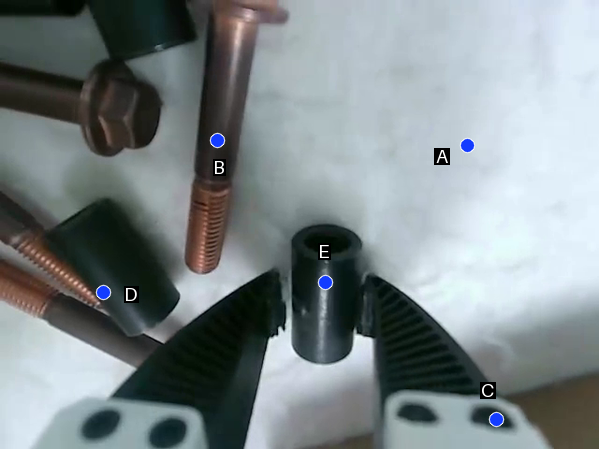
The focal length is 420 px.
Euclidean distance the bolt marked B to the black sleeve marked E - 4.4 cm
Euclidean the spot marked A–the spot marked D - 10.2 cm
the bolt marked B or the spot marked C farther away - the bolt marked B
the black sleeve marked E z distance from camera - 10.9 cm
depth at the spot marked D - 11.4 cm
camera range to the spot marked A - 10.4 cm
